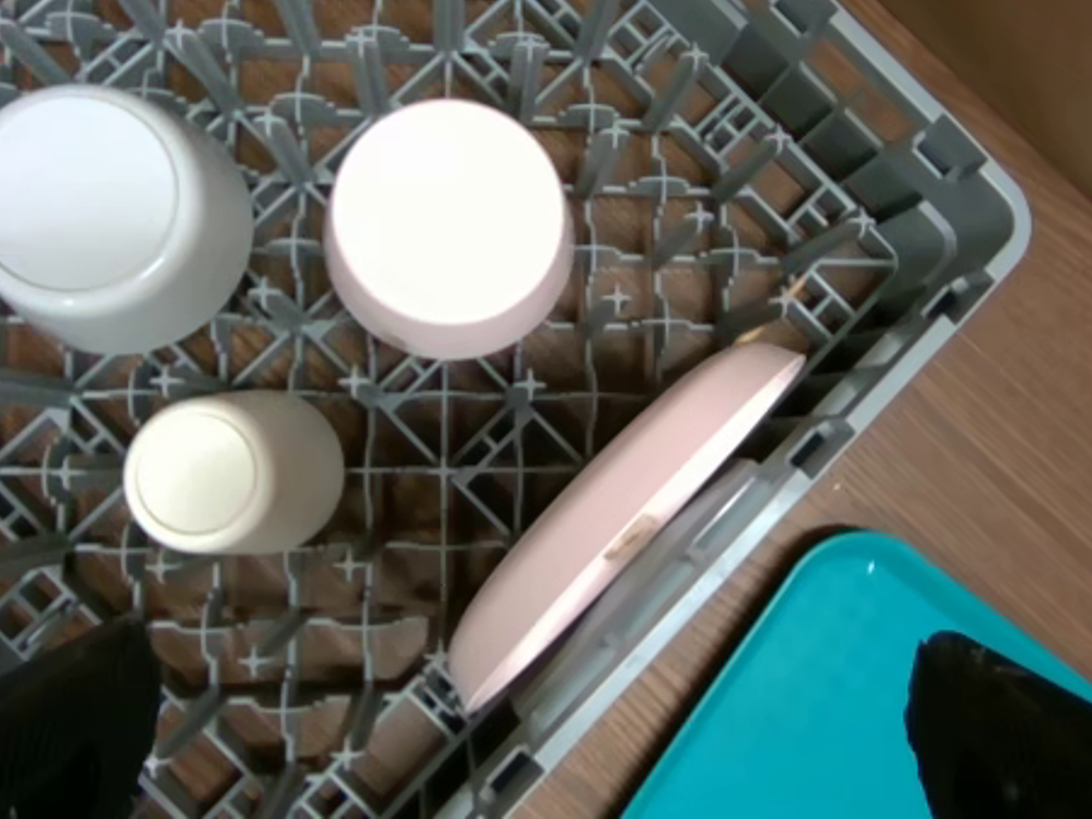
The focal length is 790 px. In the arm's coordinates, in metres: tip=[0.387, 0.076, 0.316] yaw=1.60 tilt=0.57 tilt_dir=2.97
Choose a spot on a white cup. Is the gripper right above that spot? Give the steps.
White cup: at (102, 197)
Where the gripper would land: (456, 510)
Gap right in the image ≈ -0.146 m
Gap up in the image ≈ 0.128 m
Image right, in the arm's axes = (cos(yaw), sin(yaw)) = (cos(1.60), sin(1.60)) = (-0.029, 1.000)
Image up, in the arm's axes = (-sin(yaw), cos(yaw)) = (-1.000, -0.029)
Move = gap right * image right + gap up * image up = -0.146 * (-0.029, 1.000) + 0.128 * (-1.000, -0.029) = (-0.124, -0.150) m
New position = tip + move = (0.387, 0.076) + (-0.124, -0.150) = (0.263, -0.074) m
Length of the move = sqrt((-0.124)^2 + (-0.150)^2) = 0.195 m
Lined up (within 0.02 m)? 0.195 >= 0.02, so no
